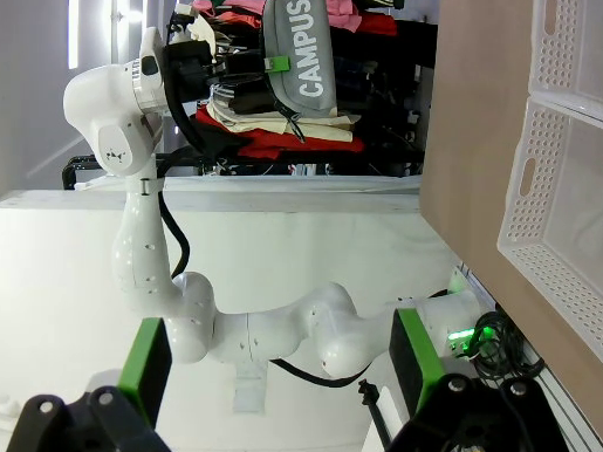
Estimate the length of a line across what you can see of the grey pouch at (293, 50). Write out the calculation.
True size ≈ 9.7 cm
Edge pixels: (265, 54), (330, 47)
Size in pixels = sqrt((330 - 265)^2 + (54 - 47)^2) = 65 px
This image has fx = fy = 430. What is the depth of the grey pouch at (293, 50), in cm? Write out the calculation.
Depth = focal length * true size / size in pixels = 430 * 9.7 / 65 = 64.2 cm
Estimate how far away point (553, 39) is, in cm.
41.5
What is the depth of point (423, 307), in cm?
89.8
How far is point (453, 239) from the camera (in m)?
0.787
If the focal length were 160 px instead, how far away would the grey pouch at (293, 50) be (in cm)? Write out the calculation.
Depth = focal length * true size / size in pixels = 160 * 9.7 / 65 = 23.9 cm
